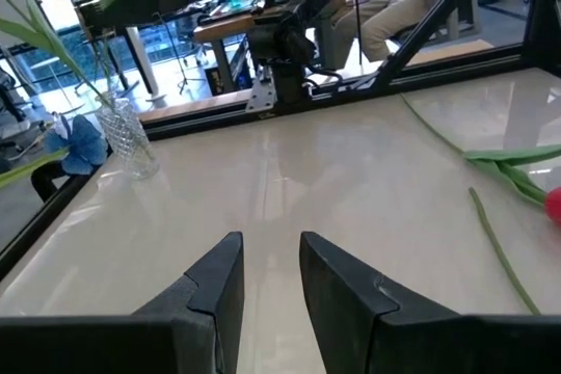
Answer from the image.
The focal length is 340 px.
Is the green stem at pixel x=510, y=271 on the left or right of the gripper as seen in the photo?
right
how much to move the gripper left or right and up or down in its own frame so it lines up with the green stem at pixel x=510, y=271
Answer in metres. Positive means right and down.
[0.188, 0.084]
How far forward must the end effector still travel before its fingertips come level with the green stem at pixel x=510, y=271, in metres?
0.114
